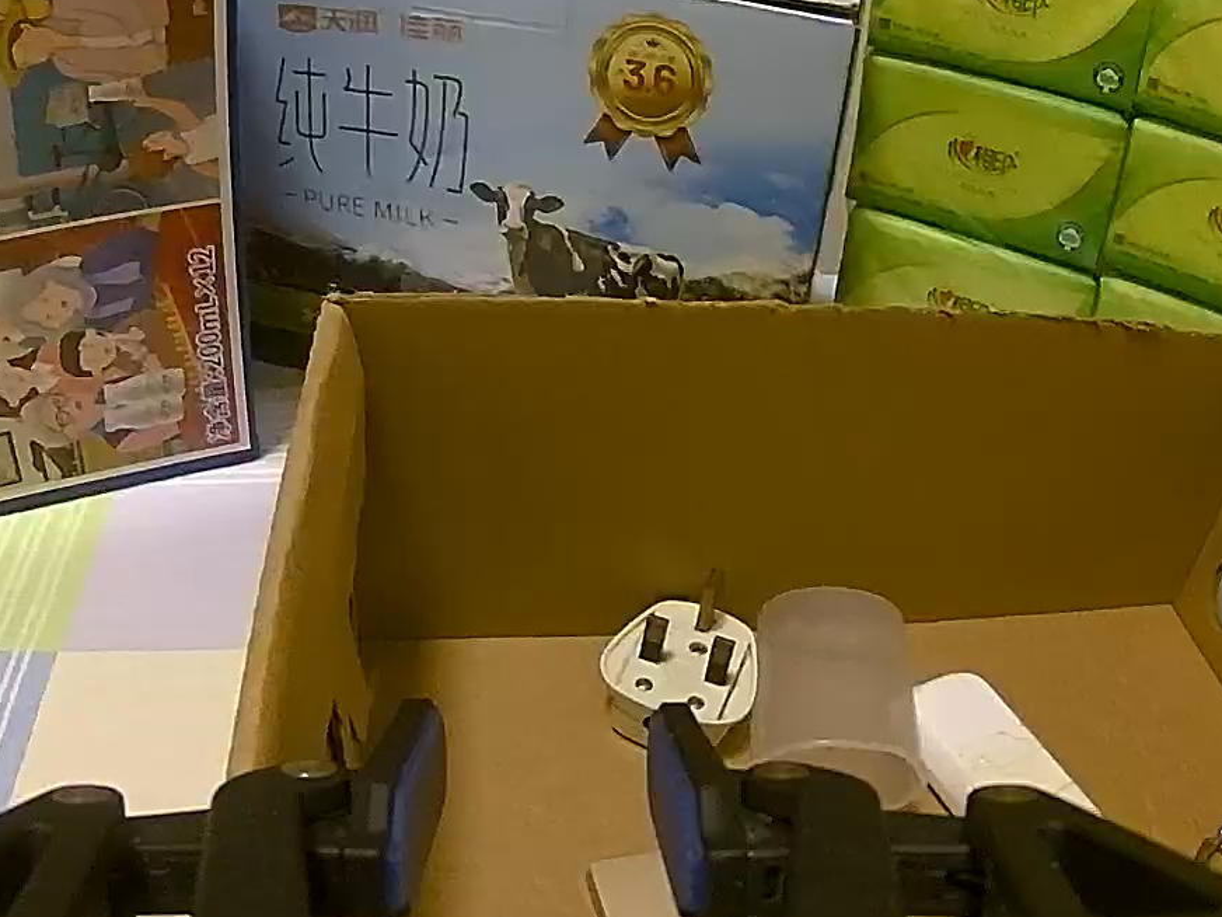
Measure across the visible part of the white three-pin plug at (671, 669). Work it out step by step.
Physical size ≈ 5.0 cm
Edges: (598, 664), (755, 675)
Apparent size = √((755 - 598)² + (675 - 664)²) = 157 px
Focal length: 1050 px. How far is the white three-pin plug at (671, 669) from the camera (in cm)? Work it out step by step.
Depth = focal length × physical size / apparent size = 1050 × 5.0 / 157 = 33.4 cm
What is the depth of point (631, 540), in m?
0.328
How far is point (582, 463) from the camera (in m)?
0.310
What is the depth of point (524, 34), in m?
0.364
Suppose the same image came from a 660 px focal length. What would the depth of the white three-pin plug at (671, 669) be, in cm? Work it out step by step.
Depth = focal length × physical size / apparent size = 660 × 5.0 / 157 = 21.0 cm
